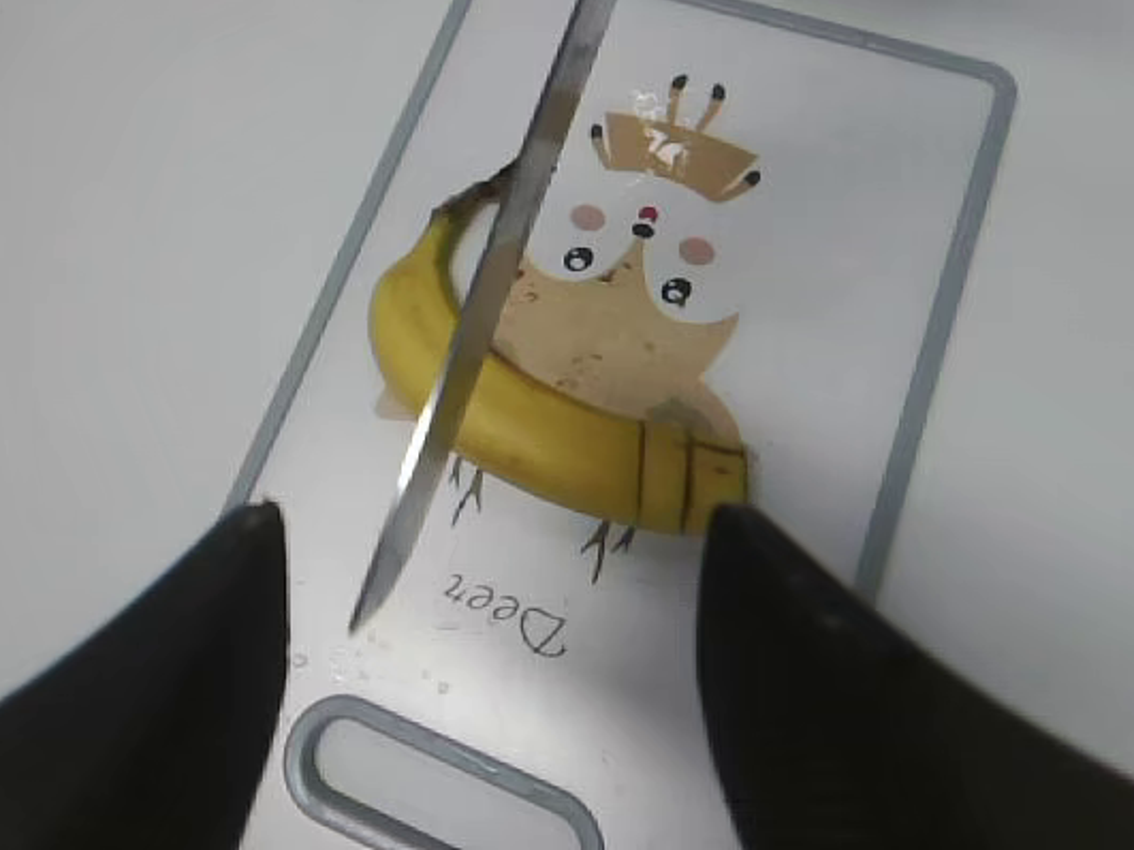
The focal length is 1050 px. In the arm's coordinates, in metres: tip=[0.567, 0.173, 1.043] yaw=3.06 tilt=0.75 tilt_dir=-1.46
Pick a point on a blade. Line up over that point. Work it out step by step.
Blade: at (520, 233)
Going straight down, the gripper lands at: (607, 673)
Offset right in the image ≈ -0.027 m
Offset up in the image ≈ 0.160 m
Image right, in the arm's axes = (cos(yaw), sin(yaw)) = (cos(3.06), sin(3.06)) = (-0.997, 0.082)
Image up, in the arm's axes = (-sin(yaw), cos(yaw)) = (-0.082, -0.997)
Move = offset right · image right + offset up · image up = -0.027 · (-0.997, 0.082) + 0.160 · (-0.082, -0.997) = (0.014, -0.162) m
Goal = tip + move = (0.567, 0.173) + (0.014, -0.162) = (0.581, 0.011) m
Length of the move = √(0.014² + (-0.162)²) = 0.163 m
Lined up before moving (within 0.02 m)? 0.163 ≥ 0.02, so no
